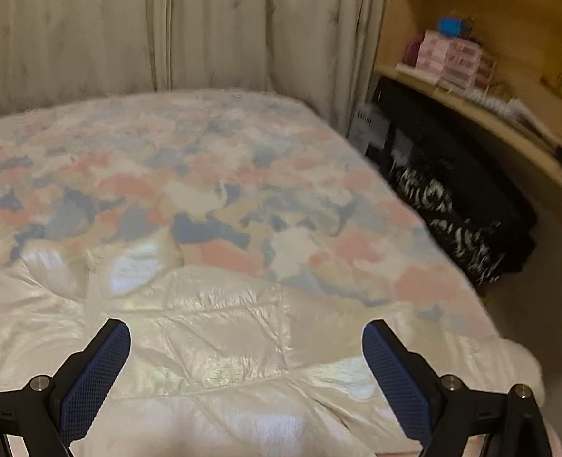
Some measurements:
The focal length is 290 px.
(1) Given the spot at pixel x=92, y=148 and the spot at pixel x=350, y=344, return the one farther from the camera.
Solution: Of the spot at pixel x=92, y=148 and the spot at pixel x=350, y=344, the camera is farther from the spot at pixel x=92, y=148.
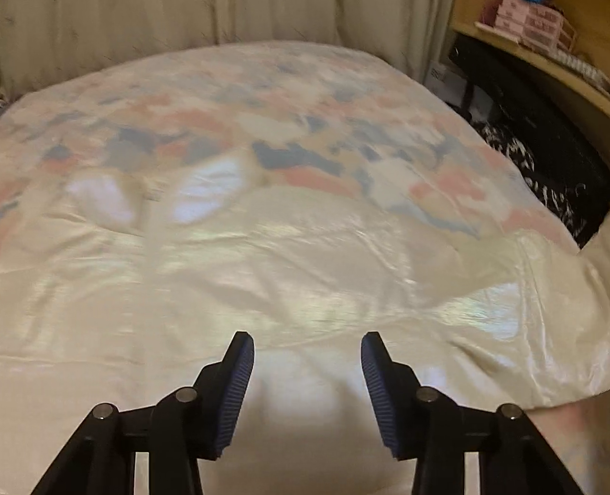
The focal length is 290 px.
(2) Given the spot at pixel x=245, y=209 and the spot at pixel x=397, y=34, return the one farther from the camera.
Solution: Of the spot at pixel x=245, y=209 and the spot at pixel x=397, y=34, the camera is farther from the spot at pixel x=397, y=34.
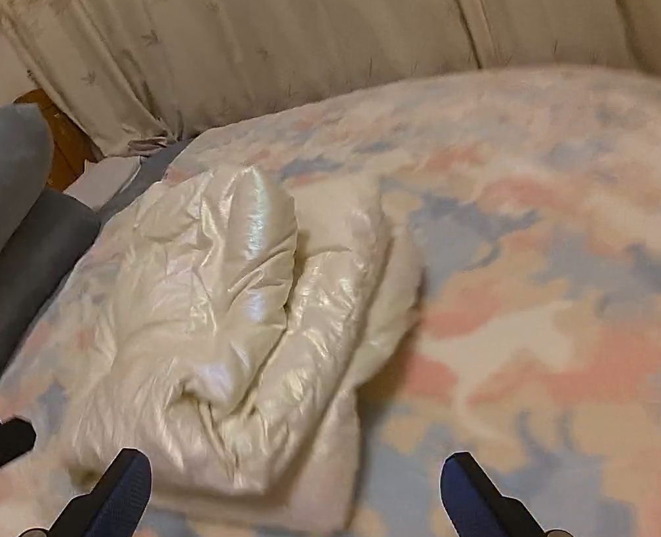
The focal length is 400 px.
(3) Given the spot at pixel x=21, y=384 and the spot at pixel x=504, y=59, return the one farther from the camera.
Solution: Of the spot at pixel x=21, y=384 and the spot at pixel x=504, y=59, the camera is farther from the spot at pixel x=504, y=59.
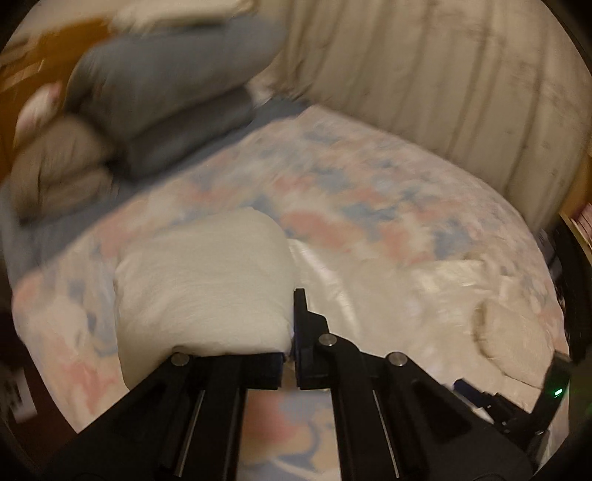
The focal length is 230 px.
(4) Given the spot at pixel x=430, y=67 and the spot at pixel x=227, y=191, return the one farther from the camera.
Solution: Of the spot at pixel x=430, y=67 and the spot at pixel x=227, y=191, the camera is farther from the spot at pixel x=430, y=67.
